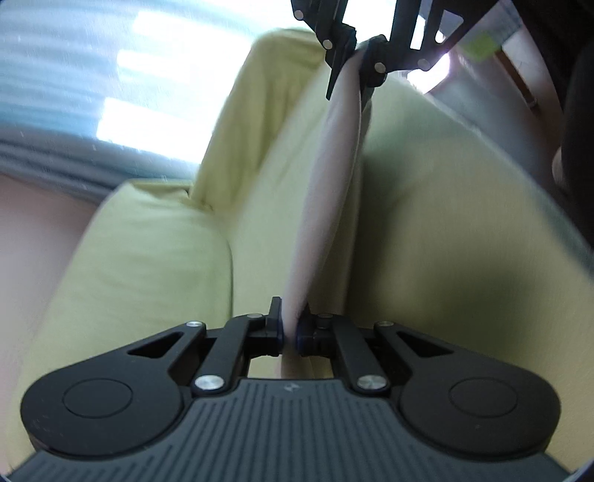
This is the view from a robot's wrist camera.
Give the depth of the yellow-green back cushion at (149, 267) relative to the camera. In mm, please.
578 millimetres.
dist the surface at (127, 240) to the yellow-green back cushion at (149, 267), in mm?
111 millimetres.
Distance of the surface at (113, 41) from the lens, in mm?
580 millimetres.
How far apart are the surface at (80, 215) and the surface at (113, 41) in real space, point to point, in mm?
681 millimetres.
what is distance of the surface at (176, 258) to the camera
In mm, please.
634 millimetres.
